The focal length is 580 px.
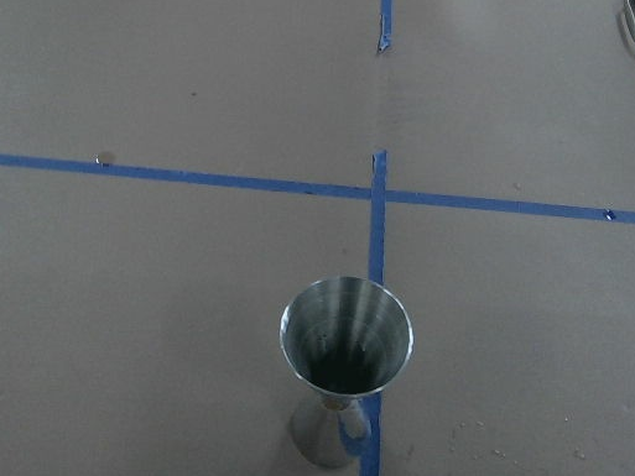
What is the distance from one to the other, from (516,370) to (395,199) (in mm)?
137

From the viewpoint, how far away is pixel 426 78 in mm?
465

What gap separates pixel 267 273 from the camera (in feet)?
1.162

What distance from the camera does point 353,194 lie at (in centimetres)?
39.2

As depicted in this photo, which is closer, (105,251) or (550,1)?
(105,251)

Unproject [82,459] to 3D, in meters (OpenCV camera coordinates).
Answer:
(-0.118, 0.111, 0.288)

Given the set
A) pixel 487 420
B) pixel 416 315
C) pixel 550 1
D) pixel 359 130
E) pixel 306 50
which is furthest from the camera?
pixel 550 1

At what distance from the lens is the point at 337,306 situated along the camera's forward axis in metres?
0.225

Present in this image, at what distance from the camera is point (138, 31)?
48.8 cm

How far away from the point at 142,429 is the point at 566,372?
234mm

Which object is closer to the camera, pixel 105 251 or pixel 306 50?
pixel 105 251

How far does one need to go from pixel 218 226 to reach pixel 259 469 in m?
0.155

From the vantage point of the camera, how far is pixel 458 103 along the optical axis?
1.475 ft

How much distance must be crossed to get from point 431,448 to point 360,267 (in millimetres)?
115

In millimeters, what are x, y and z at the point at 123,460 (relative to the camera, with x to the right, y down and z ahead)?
(-98, 112, 288)

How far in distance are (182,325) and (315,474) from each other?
112 millimetres

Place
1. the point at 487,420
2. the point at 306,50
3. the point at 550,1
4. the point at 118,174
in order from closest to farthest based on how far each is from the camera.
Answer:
the point at 487,420, the point at 118,174, the point at 306,50, the point at 550,1

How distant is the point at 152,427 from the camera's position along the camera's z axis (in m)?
0.298

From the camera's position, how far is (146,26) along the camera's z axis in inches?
19.34

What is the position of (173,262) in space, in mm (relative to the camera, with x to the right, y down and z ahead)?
(-89, 15, 357)

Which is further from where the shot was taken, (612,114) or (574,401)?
(612,114)

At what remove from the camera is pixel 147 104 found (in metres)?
0.438

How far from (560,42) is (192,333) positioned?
397mm
